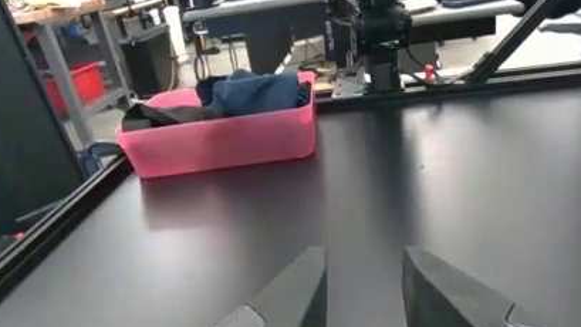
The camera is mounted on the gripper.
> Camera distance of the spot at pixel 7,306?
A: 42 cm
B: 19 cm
A
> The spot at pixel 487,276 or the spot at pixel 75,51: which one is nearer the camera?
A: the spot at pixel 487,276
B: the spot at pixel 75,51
A
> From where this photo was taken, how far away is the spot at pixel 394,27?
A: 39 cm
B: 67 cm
B
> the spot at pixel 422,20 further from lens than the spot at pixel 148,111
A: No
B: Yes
B
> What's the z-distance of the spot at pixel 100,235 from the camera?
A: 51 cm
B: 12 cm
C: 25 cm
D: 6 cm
A
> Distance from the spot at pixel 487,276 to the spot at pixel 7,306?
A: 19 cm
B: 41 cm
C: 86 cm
B
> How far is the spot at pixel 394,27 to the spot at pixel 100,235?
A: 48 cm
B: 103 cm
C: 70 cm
A
